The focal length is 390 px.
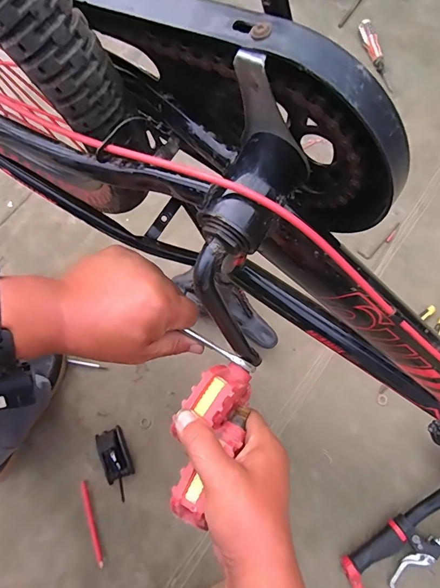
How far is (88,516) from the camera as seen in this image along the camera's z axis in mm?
661

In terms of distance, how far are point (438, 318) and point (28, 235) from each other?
2.792ft

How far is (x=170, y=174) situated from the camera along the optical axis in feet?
0.875

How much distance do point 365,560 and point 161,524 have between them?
0.338 m

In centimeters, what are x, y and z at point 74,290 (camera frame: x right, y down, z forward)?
(-11.2, -0.3, 29.9)

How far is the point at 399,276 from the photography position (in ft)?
2.594

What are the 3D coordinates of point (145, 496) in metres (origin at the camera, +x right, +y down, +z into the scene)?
(-0.129, 0.349, 0.674)

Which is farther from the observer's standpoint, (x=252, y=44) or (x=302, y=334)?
(x=302, y=334)

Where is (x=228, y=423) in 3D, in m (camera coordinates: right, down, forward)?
(0.007, 0.109, 0.328)

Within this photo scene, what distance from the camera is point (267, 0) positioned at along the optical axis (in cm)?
21.5

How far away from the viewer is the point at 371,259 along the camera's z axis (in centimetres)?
79.0

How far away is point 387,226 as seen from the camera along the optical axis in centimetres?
79.8

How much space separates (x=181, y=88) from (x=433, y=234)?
0.671 meters

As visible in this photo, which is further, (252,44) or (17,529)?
(17,529)

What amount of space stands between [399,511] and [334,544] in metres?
0.120

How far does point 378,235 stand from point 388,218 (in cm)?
4.4

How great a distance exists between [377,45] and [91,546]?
3.844 feet

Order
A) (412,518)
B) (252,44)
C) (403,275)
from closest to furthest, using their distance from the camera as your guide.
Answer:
(252,44) < (412,518) < (403,275)

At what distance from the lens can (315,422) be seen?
2.334ft

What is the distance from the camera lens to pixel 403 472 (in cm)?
65.2

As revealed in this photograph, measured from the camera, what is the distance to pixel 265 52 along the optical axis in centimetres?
19.7

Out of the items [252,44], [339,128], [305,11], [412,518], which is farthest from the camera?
[305,11]

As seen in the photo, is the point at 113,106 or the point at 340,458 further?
the point at 340,458
